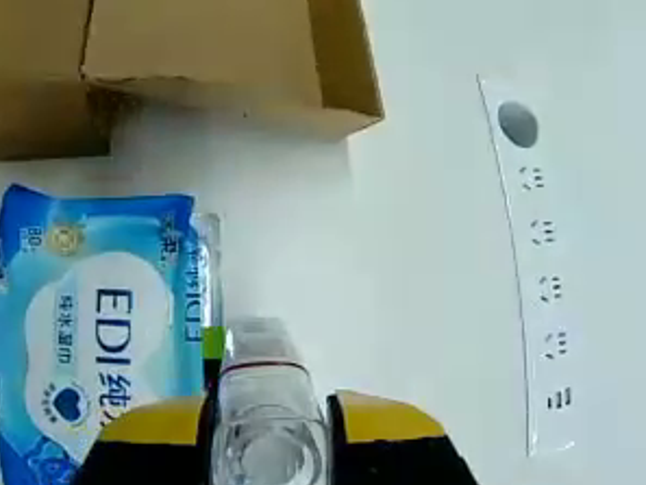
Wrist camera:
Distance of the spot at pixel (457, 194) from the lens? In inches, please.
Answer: 11.9 in
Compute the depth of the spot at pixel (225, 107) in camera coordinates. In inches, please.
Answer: 7.9 in
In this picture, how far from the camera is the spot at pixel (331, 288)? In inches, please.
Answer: 10.6 in
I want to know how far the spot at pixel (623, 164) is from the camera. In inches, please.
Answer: 14.3 in
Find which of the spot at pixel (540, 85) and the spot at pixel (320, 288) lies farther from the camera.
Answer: The spot at pixel (540, 85)
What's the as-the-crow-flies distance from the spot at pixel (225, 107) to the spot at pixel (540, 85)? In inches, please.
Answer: 11.4 in
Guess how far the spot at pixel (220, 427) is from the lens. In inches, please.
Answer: 3.9 in
